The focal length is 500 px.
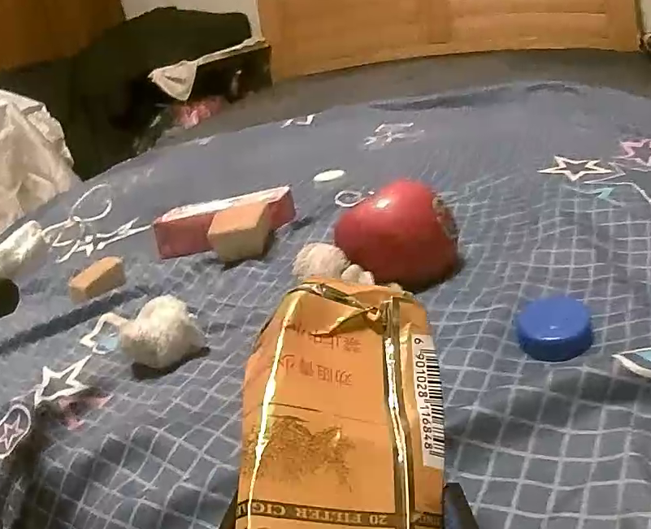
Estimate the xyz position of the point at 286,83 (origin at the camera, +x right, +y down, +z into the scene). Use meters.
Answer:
(-0.166, -0.770, 2.000)

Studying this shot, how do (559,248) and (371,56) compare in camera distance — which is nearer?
(559,248)

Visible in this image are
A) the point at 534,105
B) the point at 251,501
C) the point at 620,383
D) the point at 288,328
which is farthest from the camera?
the point at 534,105

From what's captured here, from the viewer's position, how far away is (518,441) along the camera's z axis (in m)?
0.166

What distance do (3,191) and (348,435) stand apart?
159.9 cm

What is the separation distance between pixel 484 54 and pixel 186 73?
3.535 feet

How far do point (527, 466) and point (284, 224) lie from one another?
1.074 feet

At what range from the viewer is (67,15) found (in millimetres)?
1995

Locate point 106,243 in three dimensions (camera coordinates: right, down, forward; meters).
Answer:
(-0.278, -0.037, 0.597)

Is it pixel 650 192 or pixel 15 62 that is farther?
pixel 15 62

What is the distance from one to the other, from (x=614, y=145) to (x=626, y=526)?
1.624ft

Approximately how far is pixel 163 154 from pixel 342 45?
1.086 meters

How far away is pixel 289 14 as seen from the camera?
1.997m

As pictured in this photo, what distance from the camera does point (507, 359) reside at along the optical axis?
223 millimetres

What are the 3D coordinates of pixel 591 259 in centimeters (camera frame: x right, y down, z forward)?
(16.2, -0.9, 27.7)

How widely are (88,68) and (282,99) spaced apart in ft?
3.075

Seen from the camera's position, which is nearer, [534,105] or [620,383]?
[620,383]

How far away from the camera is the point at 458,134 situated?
2.174 feet

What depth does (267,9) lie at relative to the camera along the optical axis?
2.036 metres

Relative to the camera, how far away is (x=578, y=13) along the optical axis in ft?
4.870

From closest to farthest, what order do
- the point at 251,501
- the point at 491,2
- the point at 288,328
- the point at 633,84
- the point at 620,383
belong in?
the point at 251,501, the point at 288,328, the point at 620,383, the point at 633,84, the point at 491,2

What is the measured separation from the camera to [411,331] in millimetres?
129

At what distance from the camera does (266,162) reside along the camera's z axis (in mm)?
788
